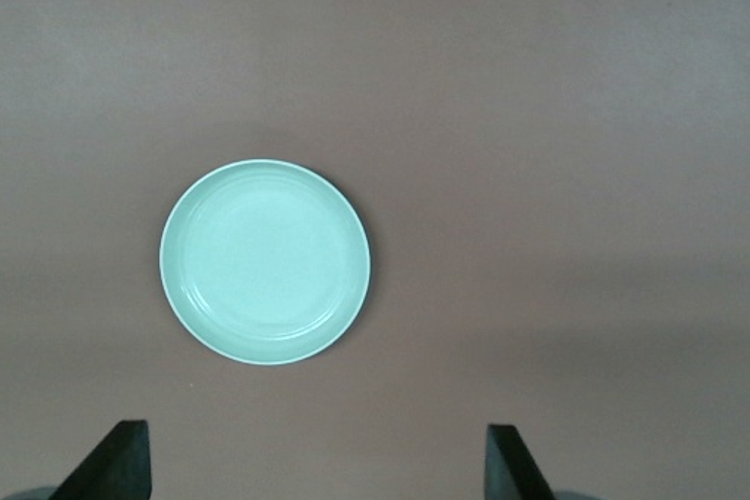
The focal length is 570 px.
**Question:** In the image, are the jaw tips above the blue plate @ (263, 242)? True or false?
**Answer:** false

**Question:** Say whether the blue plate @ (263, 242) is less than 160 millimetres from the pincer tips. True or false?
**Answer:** false

